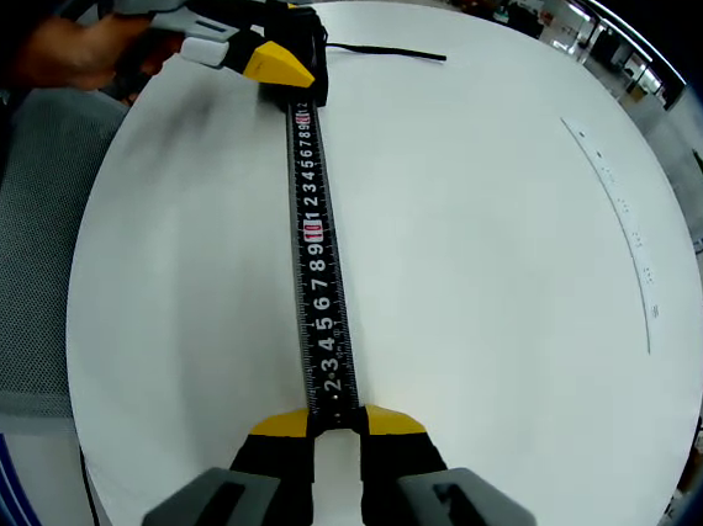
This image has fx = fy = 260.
The width across the tape measure at (324,333) works out to two centimetres.
The tape measure at (324,333) has a depth from the camera of twelve centimetres.
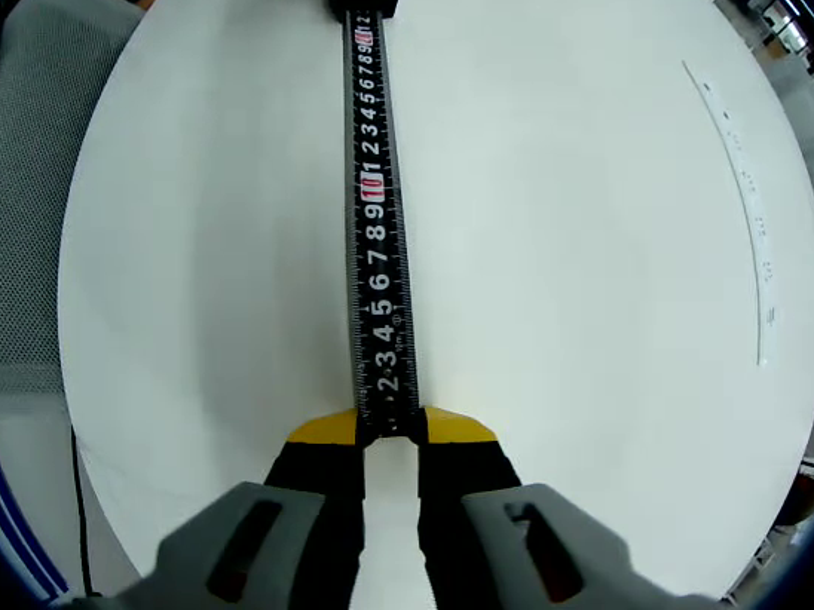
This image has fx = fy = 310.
The width across the black tape measure at (379,279) works out to two centimetres.
The black tape measure at (379,279) has a depth from the camera of twelve centimetres.
